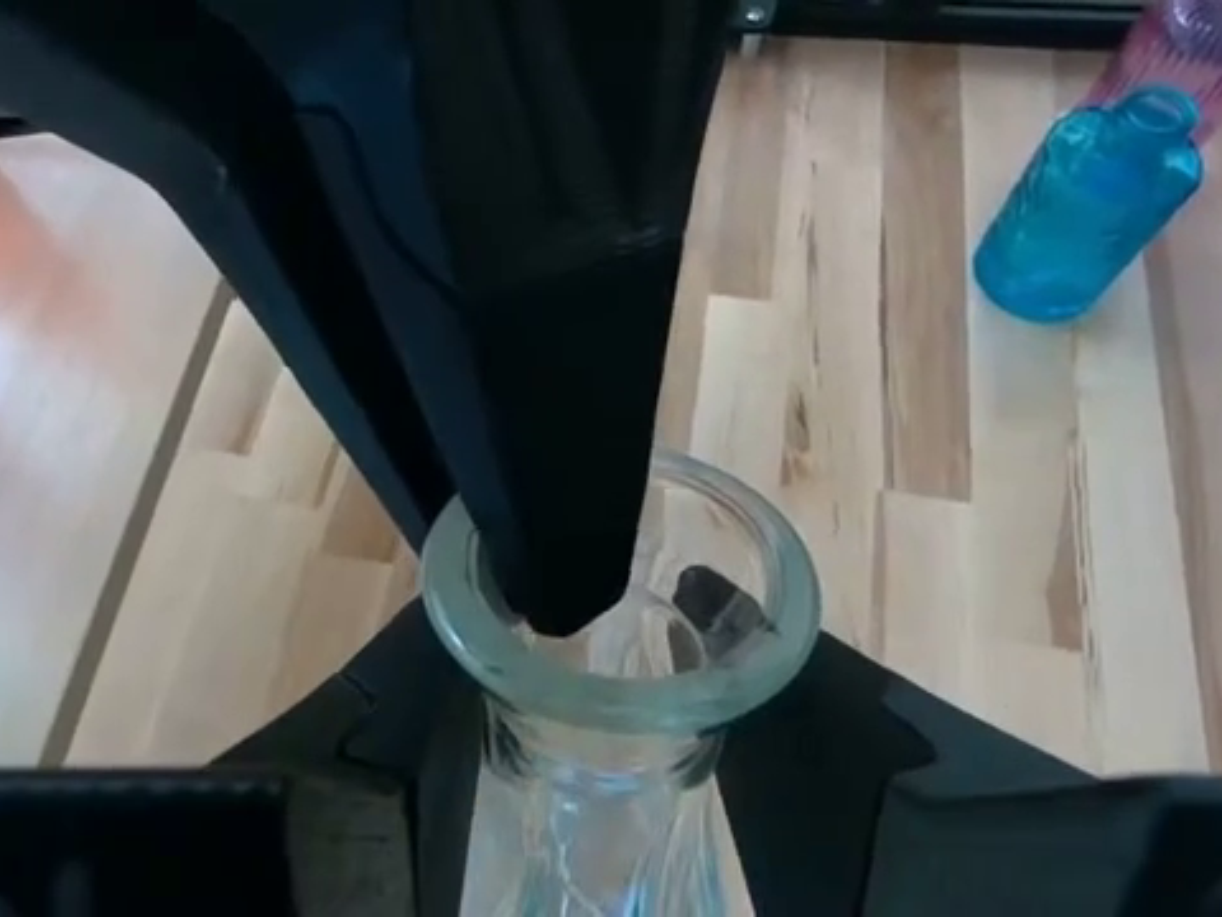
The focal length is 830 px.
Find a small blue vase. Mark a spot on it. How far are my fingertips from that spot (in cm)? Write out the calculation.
Where the fingertips would meet: pixel (603, 610), depth ≈ 11.0 cm
Small blue vase: pixel (1113, 177), depth ≈ 35.8 cm
Ahead = object depth - fingertip depth = 35.8 - 11.0 = 24.8 cm
Right of the fingertips ≈ 24.7 cm
Down from the fingertips ≈ -14.6 cm
Straight-line distance = sqrt(ahead^2 + right^2 + down^2) = sqrt(24.8^2 + 24.7^2 + (-14.6)^2) = 37.9 cm
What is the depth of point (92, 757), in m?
0.37
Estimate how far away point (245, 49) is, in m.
0.08
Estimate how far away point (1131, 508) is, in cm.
37.7
